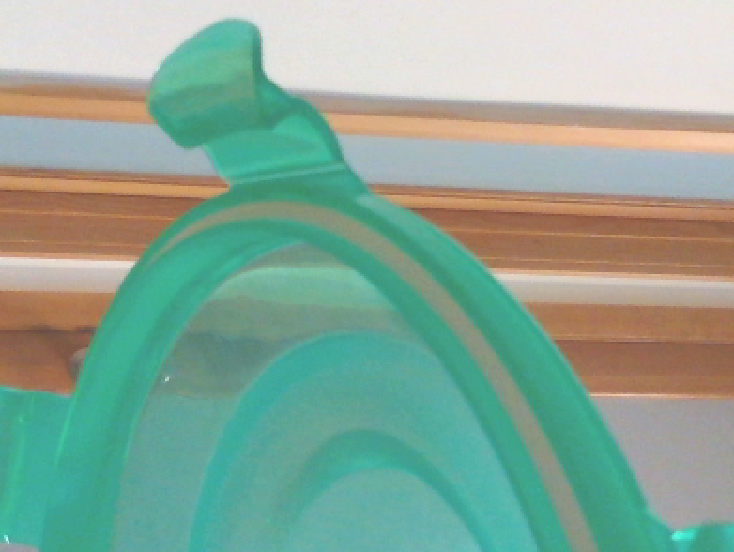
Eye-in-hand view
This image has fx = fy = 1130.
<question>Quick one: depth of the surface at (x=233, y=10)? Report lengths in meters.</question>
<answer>Roughly 0.776 m.</answer>
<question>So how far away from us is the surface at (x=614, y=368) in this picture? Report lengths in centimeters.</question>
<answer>Approximately 195.3 cm.</answer>
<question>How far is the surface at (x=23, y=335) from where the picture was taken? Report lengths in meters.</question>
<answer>About 1.672 m.</answer>
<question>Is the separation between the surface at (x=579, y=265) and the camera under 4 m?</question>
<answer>yep</answer>
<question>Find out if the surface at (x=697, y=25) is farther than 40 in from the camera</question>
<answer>nope</answer>
